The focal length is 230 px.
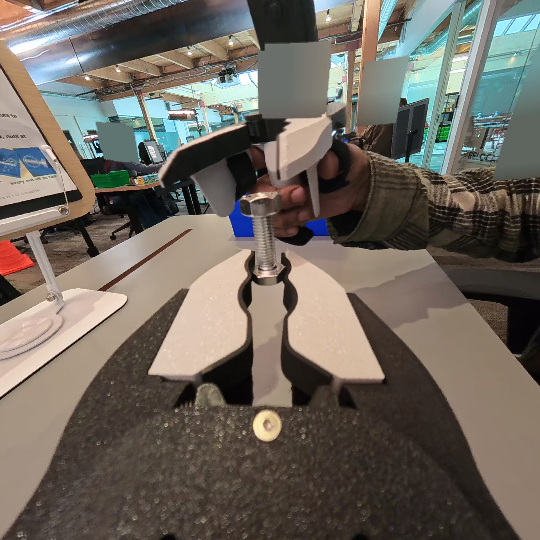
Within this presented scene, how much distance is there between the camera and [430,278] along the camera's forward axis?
13.76 inches

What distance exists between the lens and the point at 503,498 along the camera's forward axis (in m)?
0.142

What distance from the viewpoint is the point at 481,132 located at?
2.923 meters

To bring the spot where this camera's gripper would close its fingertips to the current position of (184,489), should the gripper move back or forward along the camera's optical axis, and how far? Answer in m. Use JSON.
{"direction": "back", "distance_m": 0.103}

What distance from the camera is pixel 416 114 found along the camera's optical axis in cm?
143.5

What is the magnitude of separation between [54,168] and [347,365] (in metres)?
0.449

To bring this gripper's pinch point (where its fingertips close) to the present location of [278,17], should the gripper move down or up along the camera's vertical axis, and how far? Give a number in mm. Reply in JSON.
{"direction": "up", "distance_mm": 170}

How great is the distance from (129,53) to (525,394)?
591.7 cm

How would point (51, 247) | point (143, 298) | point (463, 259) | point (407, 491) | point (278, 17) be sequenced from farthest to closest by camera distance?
point (51, 247) → point (463, 259) → point (143, 298) → point (278, 17) → point (407, 491)

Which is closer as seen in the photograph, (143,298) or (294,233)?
(294,233)

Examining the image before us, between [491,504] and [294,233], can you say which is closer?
[491,504]

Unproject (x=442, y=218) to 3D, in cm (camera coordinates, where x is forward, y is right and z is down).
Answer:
(26.9, 20.5, -6.1)

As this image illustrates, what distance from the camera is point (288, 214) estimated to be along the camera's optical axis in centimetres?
21.0

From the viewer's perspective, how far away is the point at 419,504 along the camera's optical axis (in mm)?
40

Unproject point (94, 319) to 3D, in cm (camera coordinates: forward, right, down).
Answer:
(34.3, -26.5, 7.5)

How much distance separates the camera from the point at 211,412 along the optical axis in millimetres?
51

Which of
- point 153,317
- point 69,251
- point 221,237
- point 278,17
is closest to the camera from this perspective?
point 153,317

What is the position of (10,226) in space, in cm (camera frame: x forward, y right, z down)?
(26.1, -29.8, -5.0)

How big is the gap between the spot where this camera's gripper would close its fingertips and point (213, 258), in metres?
0.377

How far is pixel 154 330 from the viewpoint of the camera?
7.5 cm

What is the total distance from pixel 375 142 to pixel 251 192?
1.938 m

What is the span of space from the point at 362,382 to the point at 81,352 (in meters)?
0.359

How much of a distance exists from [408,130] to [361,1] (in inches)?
193.20

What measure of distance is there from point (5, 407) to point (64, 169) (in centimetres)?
30.8

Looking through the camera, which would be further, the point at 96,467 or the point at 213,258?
the point at 213,258

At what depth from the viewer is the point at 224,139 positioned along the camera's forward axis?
0.161 meters

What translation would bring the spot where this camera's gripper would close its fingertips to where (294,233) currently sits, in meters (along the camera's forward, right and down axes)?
(0.080, 0.025, -0.026)
